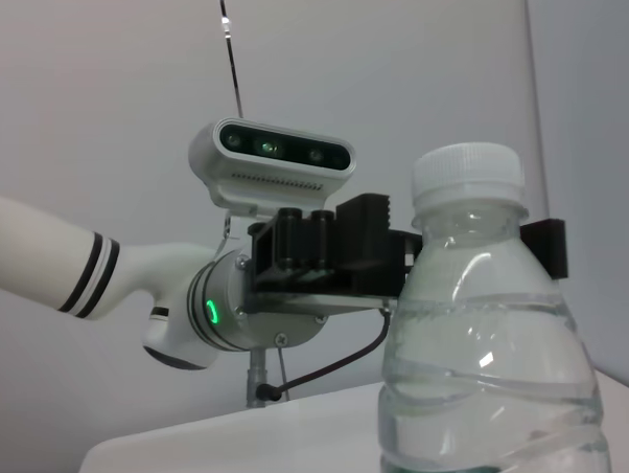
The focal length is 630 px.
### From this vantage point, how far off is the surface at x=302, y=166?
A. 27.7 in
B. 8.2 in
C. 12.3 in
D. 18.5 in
C

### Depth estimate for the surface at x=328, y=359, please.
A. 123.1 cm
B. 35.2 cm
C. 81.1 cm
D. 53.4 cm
C

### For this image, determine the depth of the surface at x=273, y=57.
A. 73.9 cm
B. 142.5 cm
A

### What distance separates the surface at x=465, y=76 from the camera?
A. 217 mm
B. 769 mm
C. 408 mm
B

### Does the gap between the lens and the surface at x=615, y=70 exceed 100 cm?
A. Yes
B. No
B

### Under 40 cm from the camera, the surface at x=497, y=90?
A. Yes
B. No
B

